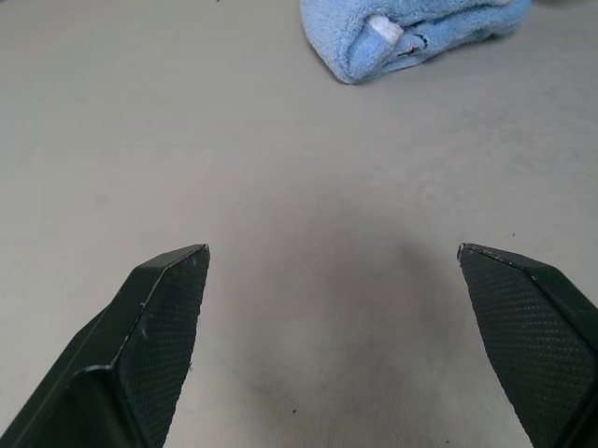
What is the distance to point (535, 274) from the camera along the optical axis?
0.239 feet

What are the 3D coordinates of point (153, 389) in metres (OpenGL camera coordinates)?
(-0.026, -0.029, -0.066)

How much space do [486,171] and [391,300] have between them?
85 mm

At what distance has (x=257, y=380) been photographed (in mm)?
133

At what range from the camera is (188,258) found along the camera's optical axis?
0.086 meters

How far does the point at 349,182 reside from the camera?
0.581 feet

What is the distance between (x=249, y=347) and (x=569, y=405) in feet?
0.332

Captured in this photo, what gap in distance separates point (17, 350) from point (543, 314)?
0.177 m

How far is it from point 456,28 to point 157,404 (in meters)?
0.220

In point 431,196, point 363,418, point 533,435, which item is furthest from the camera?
point 431,196

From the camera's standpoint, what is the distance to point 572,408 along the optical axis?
0.062 m

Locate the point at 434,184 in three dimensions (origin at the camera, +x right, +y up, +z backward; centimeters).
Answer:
(6.5, 2.0, -17.6)

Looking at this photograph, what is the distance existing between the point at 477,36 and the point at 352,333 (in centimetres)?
19.0

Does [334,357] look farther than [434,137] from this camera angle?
No

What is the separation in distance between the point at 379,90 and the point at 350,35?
3.3cm

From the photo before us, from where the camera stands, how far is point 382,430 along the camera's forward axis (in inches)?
4.81

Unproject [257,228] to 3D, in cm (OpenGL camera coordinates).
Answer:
(-1.8, -0.1, -16.4)

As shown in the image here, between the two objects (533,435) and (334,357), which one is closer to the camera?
(533,435)

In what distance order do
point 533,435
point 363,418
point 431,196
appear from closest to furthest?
point 533,435 < point 363,418 < point 431,196

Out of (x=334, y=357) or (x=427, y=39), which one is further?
(x=427, y=39)

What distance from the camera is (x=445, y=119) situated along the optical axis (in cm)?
19.6

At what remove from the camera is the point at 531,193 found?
0.170m

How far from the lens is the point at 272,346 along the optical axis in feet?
0.454
